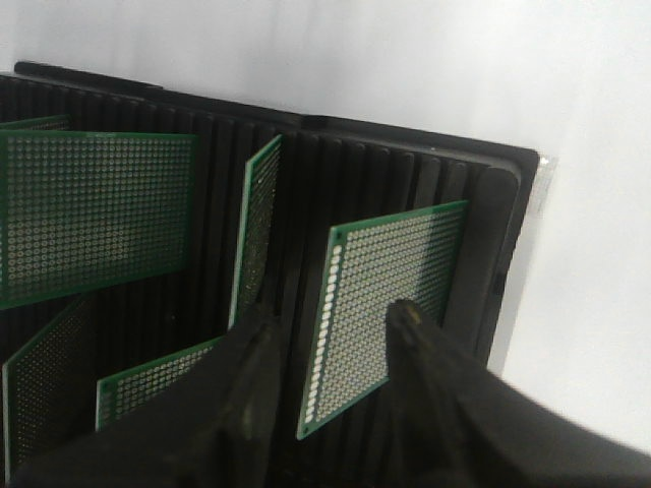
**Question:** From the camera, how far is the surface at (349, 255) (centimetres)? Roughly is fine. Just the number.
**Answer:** 13

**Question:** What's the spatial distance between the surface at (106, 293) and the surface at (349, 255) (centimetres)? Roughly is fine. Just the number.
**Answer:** 16

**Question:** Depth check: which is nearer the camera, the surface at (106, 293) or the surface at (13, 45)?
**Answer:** surface at (106, 293)

